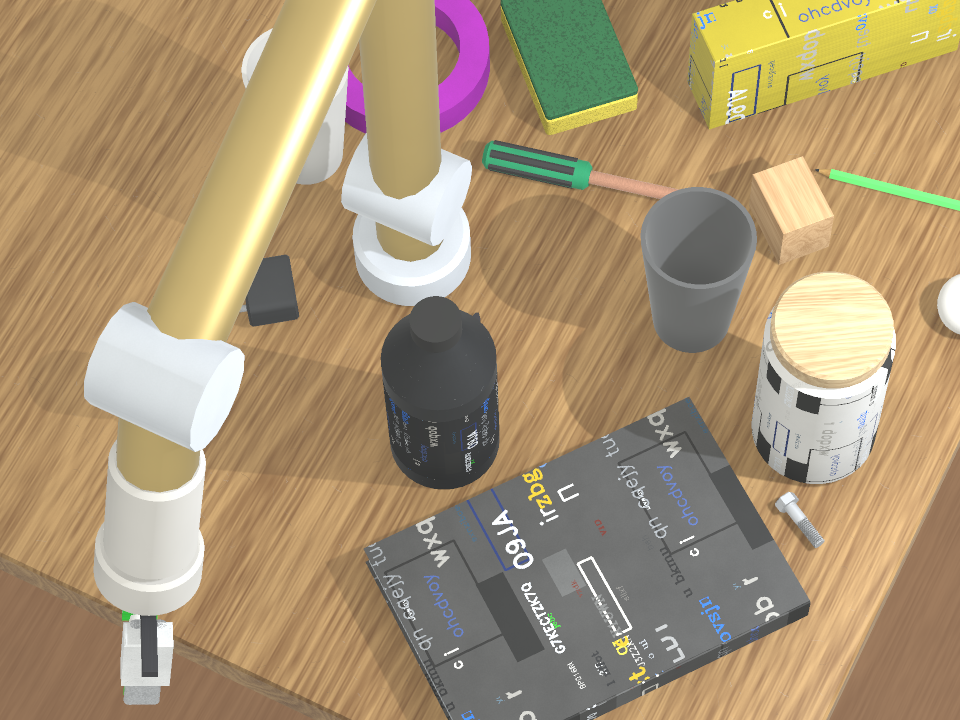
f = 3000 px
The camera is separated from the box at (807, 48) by 1.92 m.
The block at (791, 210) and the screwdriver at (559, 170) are 0.15 m apart.
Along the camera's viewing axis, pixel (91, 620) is 2.84 m out.
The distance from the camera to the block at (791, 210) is 1.89 m.
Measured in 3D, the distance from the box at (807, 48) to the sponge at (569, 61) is 0.16 m.
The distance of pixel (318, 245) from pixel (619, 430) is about 0.24 m.
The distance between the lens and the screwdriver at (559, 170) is 1.93 m.
